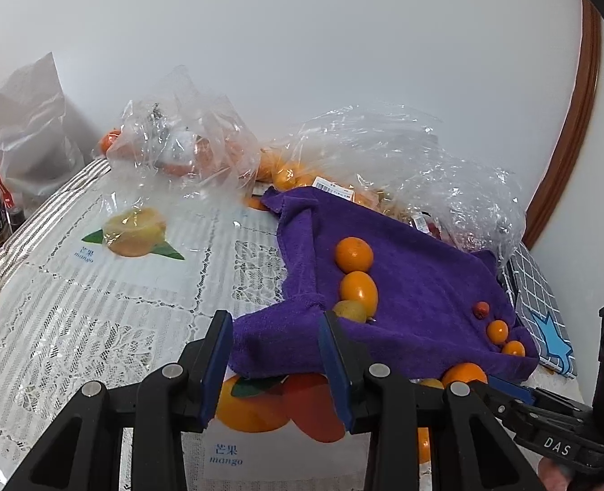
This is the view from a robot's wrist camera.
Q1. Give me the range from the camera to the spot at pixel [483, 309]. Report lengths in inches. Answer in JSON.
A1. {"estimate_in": 11.9}

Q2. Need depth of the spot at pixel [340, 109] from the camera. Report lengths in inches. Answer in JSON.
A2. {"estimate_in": 15.2}

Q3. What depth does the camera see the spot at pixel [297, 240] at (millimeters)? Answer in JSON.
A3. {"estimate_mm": 248}

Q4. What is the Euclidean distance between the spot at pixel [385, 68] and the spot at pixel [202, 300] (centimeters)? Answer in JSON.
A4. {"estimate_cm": 45.0}

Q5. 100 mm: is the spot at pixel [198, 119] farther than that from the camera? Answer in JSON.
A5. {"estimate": true}

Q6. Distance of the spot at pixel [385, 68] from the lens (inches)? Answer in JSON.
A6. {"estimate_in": 15.2}

